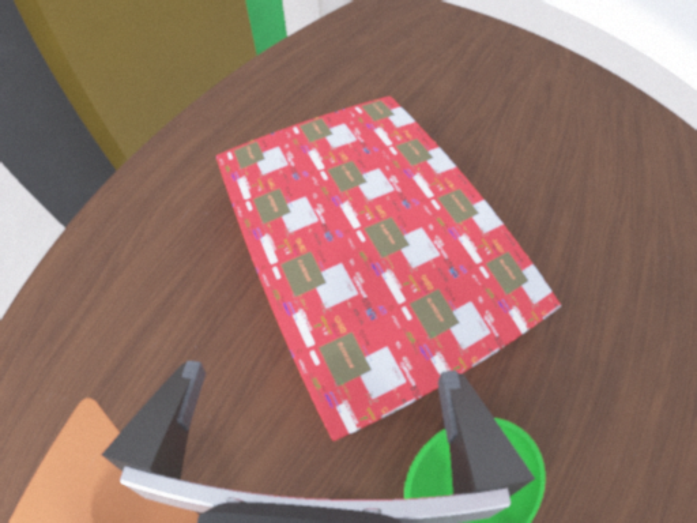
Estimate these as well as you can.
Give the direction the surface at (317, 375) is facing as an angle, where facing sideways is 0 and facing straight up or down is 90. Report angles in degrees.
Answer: 90
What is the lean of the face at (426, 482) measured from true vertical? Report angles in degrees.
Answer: 59
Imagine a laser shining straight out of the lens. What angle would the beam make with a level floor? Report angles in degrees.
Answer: 62
